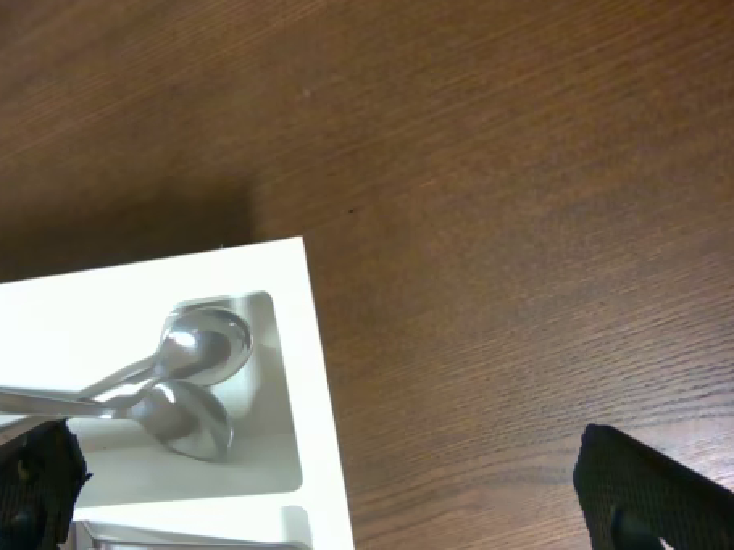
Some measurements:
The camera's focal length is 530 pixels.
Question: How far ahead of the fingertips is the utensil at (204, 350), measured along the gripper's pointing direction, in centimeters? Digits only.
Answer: 15.5

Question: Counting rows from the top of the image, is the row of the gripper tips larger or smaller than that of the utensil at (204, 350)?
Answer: larger

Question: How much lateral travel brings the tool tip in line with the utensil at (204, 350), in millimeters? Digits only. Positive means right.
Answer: -63

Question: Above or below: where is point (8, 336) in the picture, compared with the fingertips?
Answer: above

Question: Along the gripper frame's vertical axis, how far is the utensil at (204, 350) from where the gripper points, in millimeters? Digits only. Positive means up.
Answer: -86

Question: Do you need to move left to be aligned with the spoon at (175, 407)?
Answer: yes

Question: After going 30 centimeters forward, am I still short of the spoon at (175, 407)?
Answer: no

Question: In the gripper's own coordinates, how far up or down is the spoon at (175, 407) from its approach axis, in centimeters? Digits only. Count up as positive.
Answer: -11.6

